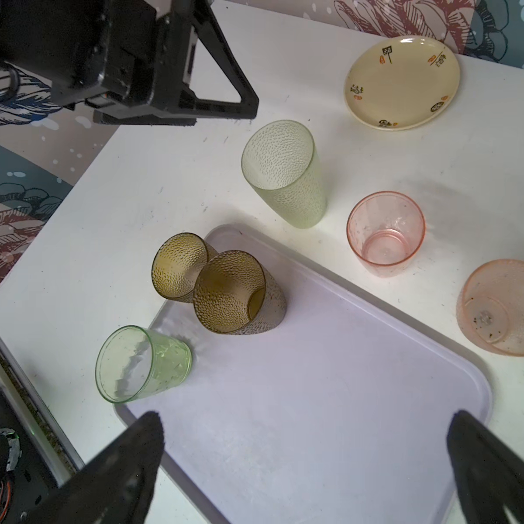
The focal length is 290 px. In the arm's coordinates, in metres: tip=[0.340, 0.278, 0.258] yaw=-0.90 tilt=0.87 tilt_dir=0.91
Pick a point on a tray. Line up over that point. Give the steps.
Tray: pixel (309, 411)
Where the gripper would land: (368, 397)
Gap right in the image ~ -0.065 m
Gap up in the image ~ -0.016 m
Image right, in the arm's axes = (cos(yaw), sin(yaw)) = (cos(-0.90), sin(-0.90)) = (0.622, -0.783)
Image up, in the arm's axes = (-sin(yaw), cos(yaw)) = (0.783, 0.622)
Move = gap right * image right + gap up * image up = -0.065 * (0.622, -0.783) + (-0.016) * (0.783, 0.622) = (-0.053, 0.041) m
Goal = tip + move = (0.340, 0.278) + (-0.053, 0.041) = (0.287, 0.319) m
Distance to move = sqrt((-0.053)**2 + 0.041**2) = 0.067 m
Already lined up (within 0.02 m)? 0.067 >= 0.02, so no
